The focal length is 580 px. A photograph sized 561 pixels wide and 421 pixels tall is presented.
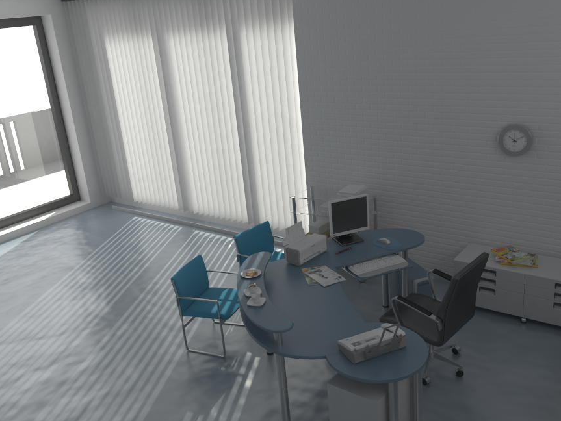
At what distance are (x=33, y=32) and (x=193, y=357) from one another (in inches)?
233

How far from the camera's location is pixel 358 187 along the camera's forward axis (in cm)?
593

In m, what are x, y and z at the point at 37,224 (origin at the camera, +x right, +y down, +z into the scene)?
(-3.61, 0.21, 8.51)

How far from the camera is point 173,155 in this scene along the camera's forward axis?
7.96 metres

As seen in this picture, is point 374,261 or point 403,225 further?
point 403,225

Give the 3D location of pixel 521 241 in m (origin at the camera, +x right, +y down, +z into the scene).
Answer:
(2.19, 0.28, 5.28)

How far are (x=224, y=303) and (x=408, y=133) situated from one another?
2.41 m

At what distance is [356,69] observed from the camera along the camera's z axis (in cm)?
574

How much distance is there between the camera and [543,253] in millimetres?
5196

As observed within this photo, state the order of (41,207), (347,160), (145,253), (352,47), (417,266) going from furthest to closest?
(41,207) > (145,253) > (347,160) > (352,47) > (417,266)

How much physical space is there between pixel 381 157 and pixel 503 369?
238 cm

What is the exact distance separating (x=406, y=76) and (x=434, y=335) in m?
2.48

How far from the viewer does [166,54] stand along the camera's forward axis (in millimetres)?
7377

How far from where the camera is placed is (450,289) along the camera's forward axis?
396 cm

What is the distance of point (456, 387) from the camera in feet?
14.1

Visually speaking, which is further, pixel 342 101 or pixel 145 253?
pixel 145 253

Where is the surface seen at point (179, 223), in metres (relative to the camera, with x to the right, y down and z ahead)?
(-1.44, 0.19, 8.18)

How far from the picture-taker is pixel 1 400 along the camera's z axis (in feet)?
15.2

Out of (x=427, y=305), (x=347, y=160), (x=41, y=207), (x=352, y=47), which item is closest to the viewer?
(x=427, y=305)

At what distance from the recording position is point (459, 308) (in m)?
4.20

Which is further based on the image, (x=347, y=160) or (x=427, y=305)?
(x=347, y=160)

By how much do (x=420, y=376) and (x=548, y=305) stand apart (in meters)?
1.89

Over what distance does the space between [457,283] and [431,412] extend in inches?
37.4
